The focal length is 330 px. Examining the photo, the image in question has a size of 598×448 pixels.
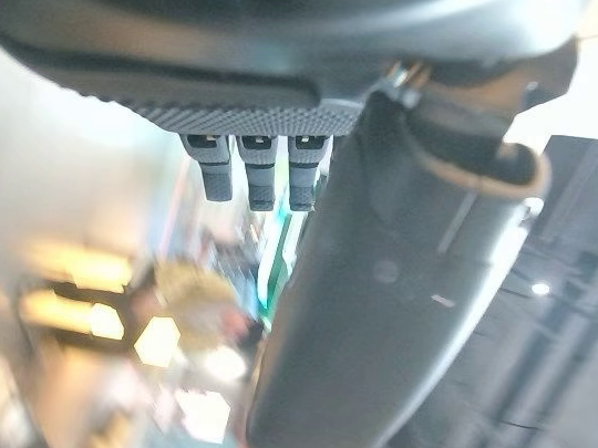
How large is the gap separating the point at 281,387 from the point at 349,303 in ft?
0.105

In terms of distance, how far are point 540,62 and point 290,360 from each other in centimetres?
7.1

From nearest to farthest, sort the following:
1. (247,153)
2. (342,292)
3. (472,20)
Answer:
(472,20)
(342,292)
(247,153)

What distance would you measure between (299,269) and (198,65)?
0.136 ft

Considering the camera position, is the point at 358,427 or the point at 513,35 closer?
the point at 513,35

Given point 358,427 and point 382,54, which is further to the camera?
point 358,427

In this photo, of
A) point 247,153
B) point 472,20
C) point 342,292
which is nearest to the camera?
point 472,20

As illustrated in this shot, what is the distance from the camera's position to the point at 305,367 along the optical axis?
0.247ft

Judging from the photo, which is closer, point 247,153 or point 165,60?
point 165,60

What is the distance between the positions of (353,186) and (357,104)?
1.7cm

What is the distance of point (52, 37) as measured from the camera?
0.049 m

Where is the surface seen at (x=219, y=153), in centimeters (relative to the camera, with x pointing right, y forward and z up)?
(-3.0, 13.2, 2.7)

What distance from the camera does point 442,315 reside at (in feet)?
0.208

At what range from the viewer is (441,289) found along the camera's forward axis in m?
0.061

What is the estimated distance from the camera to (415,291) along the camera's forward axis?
62mm

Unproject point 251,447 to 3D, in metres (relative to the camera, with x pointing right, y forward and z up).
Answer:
(-0.013, 0.093, -0.063)

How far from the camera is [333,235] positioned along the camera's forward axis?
0.206 feet

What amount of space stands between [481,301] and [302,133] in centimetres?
6.1

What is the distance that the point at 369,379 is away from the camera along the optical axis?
0.236ft

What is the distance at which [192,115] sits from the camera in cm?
7.5

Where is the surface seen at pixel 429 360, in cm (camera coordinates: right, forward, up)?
(2.6, 6.7, -2.8)

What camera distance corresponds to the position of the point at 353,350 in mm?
69

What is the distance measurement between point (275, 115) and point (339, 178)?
0.024 m
